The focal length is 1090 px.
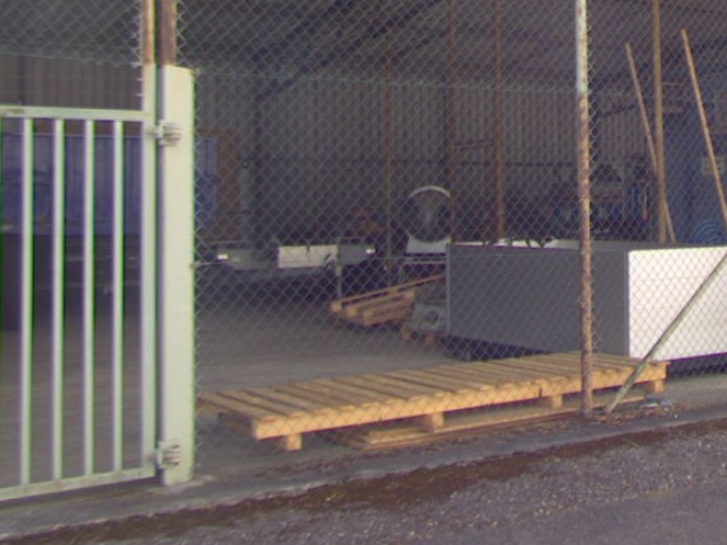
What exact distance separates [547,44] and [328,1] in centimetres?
515

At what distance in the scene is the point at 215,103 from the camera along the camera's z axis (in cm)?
2035

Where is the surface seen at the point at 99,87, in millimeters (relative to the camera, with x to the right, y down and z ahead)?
(-4302, -3027, 19591)

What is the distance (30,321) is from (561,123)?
18.8 metres

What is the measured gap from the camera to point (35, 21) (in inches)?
733

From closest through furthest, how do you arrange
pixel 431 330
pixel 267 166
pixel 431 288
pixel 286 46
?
1. pixel 431 330
2. pixel 431 288
3. pixel 286 46
4. pixel 267 166

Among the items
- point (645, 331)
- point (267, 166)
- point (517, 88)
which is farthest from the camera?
point (517, 88)

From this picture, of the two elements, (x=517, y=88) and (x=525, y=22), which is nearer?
(x=525, y=22)

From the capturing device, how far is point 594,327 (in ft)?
26.9

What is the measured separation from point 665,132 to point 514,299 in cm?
224

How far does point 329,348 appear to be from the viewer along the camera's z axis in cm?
1093

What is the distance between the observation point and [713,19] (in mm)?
18939

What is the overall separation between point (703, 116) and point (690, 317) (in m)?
2.48

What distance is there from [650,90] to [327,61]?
23.2ft

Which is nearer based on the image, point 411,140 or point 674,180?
point 674,180

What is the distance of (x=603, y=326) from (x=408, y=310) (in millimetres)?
4341

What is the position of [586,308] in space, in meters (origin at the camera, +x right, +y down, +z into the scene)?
(1.41, 0.24, 6.90)

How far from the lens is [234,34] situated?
19.6m

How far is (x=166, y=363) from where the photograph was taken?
34.0 ft

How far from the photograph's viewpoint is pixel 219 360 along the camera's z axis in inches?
410

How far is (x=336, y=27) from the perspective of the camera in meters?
19.2

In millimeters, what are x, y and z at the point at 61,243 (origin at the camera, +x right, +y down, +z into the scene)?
(-1355, -143, 5531)

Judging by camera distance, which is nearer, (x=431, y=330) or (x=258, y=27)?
(x=431, y=330)
